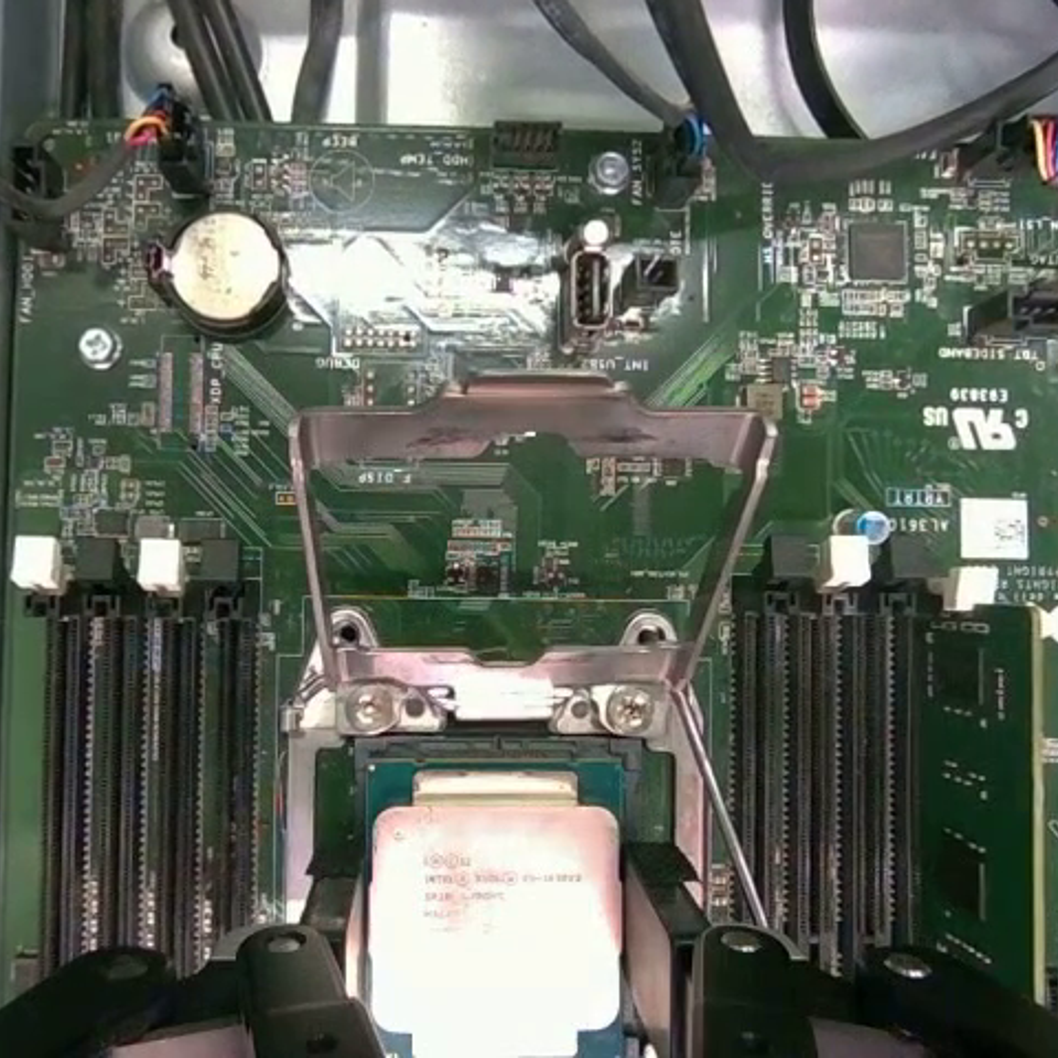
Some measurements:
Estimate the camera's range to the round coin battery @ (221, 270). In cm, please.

15.7 centimetres or so.

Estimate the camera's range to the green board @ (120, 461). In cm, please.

16.1 centimetres or so.

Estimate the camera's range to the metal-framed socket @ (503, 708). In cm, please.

15.6 centimetres or so.

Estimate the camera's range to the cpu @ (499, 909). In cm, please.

14.5 centimetres or so.

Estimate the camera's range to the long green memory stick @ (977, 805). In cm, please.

14.1 centimetres or so.

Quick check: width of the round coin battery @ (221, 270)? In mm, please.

25 millimetres, roughly.

